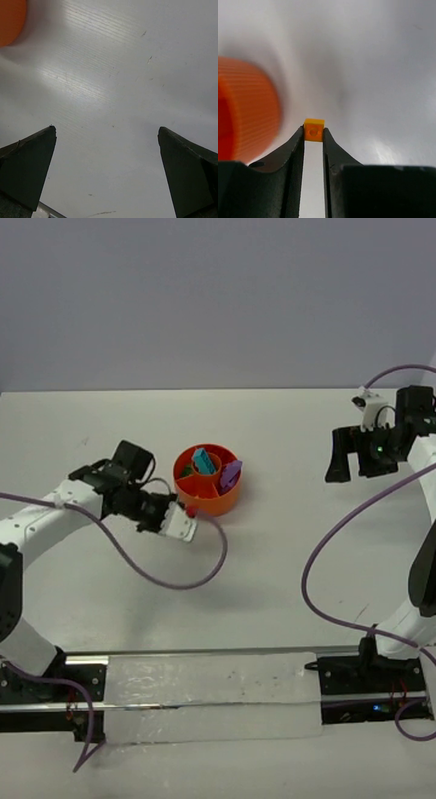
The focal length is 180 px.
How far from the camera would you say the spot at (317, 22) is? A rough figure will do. 22 centimetres
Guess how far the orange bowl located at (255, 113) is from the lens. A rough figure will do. 20 centimetres
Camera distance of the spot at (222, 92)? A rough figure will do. 19 centimetres
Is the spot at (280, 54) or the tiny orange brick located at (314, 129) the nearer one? the tiny orange brick located at (314, 129)
